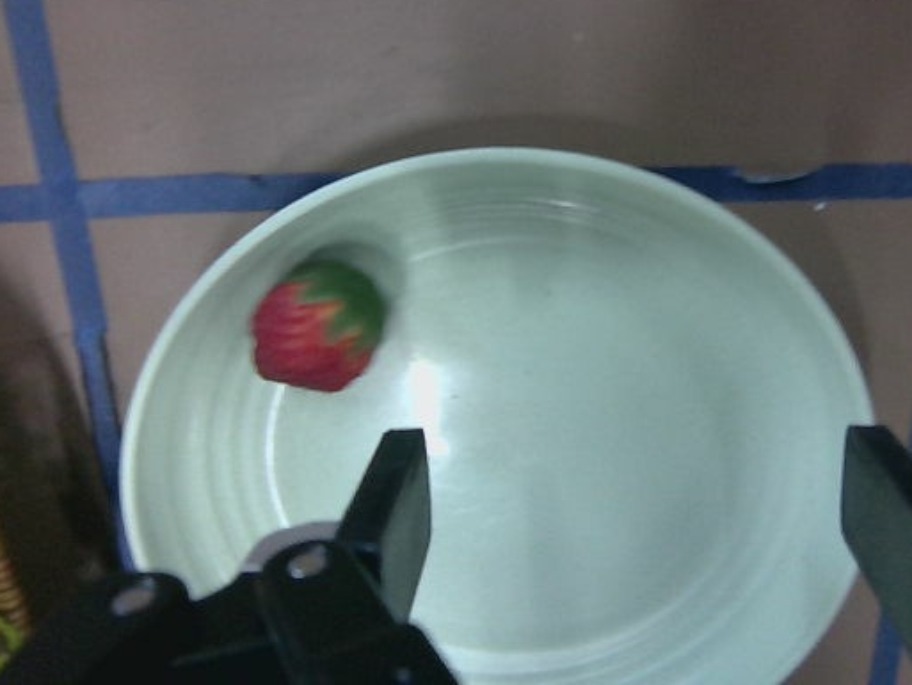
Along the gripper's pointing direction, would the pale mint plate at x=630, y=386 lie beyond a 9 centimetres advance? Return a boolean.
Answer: false
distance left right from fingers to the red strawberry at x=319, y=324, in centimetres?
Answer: left: 7.4 centimetres
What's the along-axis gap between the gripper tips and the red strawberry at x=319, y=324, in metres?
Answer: approx. 0.042 metres
